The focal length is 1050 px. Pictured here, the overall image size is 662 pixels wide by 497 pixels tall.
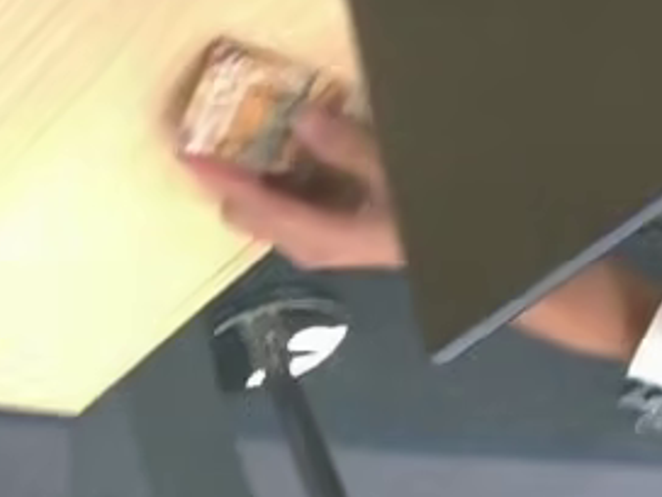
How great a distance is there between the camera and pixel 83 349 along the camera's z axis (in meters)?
0.618

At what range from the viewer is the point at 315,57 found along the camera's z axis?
497mm

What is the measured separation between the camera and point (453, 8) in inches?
13.23

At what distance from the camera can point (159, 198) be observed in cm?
54.1

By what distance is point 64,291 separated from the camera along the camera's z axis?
1.865 ft
